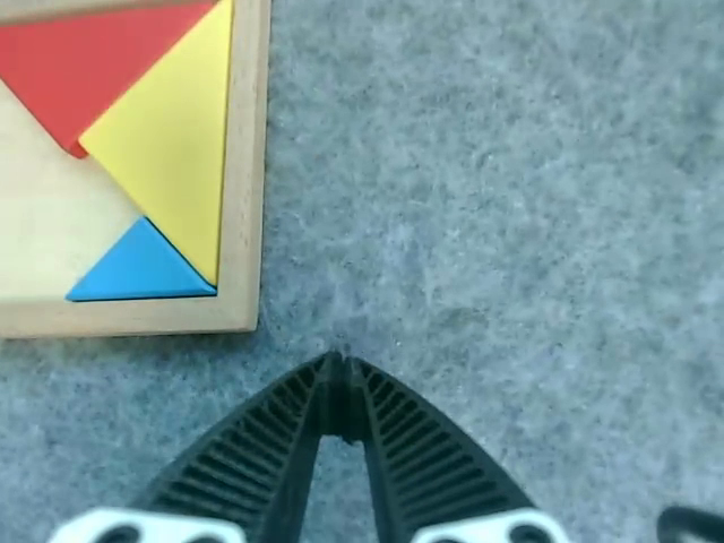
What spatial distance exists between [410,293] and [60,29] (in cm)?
14.9

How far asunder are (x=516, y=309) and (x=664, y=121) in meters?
0.069

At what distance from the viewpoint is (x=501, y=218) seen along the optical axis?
0.481 ft

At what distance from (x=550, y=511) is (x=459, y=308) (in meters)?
0.056

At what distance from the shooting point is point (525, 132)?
0.495 ft

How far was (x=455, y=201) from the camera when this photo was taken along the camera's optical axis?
150 millimetres

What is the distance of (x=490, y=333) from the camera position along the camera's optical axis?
0.141m

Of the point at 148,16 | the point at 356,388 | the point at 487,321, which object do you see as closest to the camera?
the point at 356,388

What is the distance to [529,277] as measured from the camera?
0.142 m

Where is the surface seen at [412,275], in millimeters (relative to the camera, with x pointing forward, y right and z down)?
(147, 10, 1)

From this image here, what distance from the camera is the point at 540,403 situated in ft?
0.443

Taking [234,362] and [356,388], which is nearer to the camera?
[356,388]

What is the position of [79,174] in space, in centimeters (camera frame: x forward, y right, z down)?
(16.8, -9.7, -3.2)

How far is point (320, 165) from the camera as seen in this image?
15.8 centimetres

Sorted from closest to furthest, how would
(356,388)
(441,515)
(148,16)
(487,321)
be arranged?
(441,515) → (356,388) → (487,321) → (148,16)

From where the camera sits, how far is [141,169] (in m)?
0.156

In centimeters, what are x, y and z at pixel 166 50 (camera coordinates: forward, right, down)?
(16.4, -6.7, -7.1)

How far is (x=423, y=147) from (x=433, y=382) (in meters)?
0.070

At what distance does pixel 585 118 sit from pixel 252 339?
4.60 inches

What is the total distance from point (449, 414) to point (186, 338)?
0.265 feet

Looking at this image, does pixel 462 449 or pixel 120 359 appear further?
pixel 120 359

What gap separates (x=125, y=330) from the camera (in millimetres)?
147
